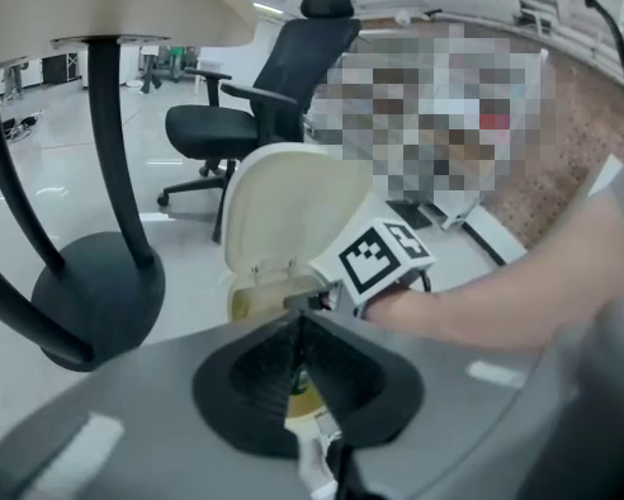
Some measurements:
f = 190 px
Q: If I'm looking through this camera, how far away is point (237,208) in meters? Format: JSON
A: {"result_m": 0.182}
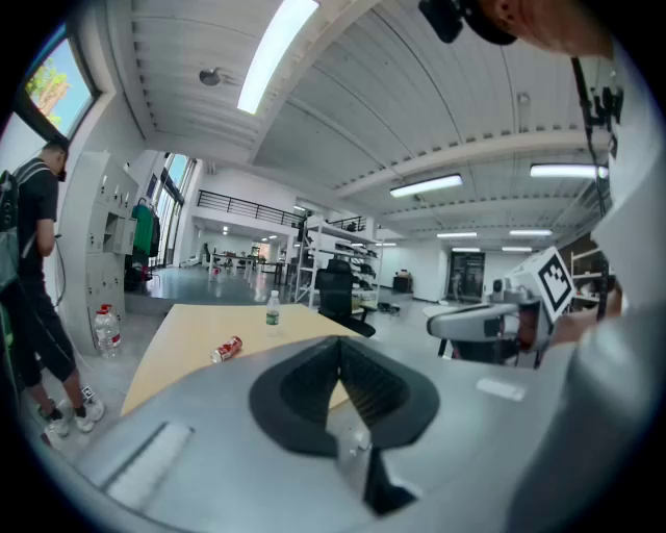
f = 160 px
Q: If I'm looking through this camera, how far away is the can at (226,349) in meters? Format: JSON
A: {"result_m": 0.439}
